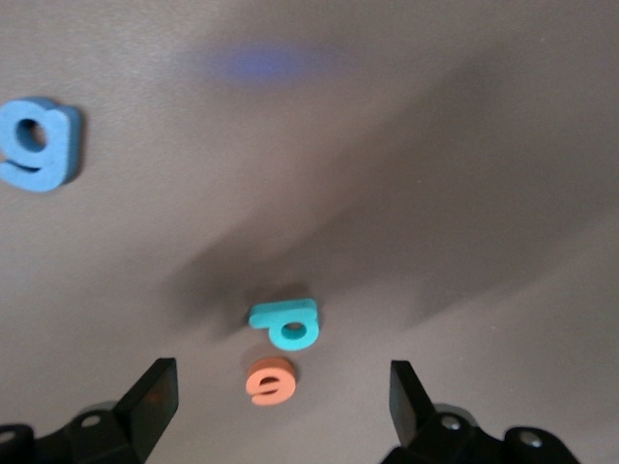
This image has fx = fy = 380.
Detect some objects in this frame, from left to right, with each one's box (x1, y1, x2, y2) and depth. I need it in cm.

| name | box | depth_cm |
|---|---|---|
| blue foam letter | [0, 98, 81, 192] | 13.5 |
| orange foam letter | [246, 358, 296, 406] | 19.3 |
| blue foam letter | [249, 299, 319, 351] | 17.2 |

